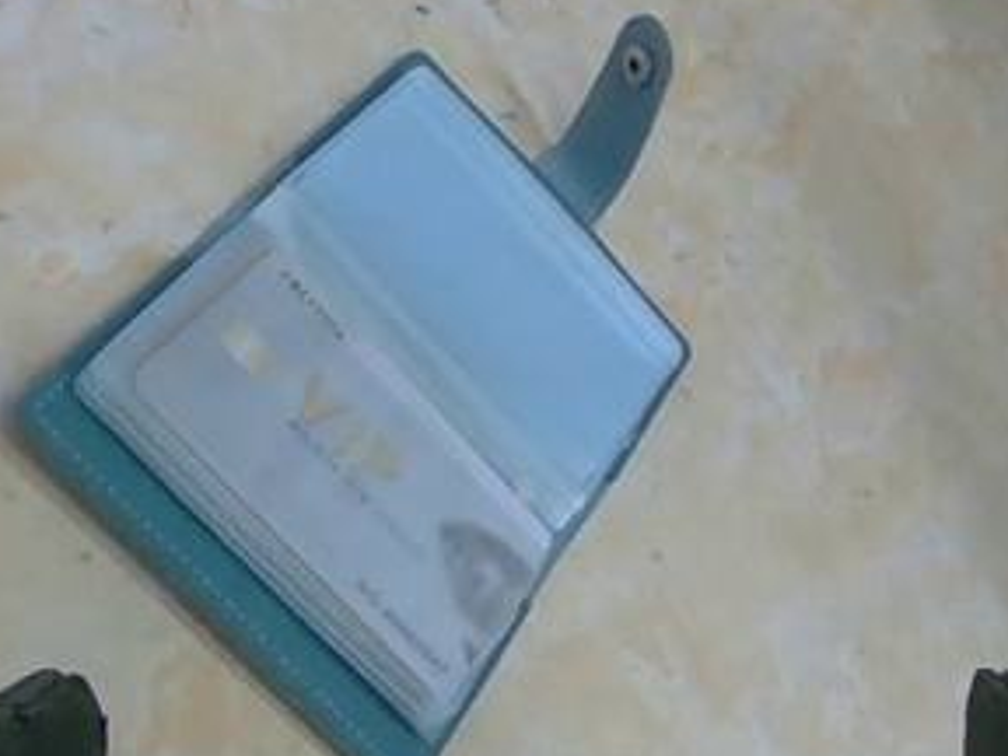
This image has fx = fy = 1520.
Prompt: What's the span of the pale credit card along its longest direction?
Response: around 8.8 centimetres

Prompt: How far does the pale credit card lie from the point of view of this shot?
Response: around 30.0 centimetres

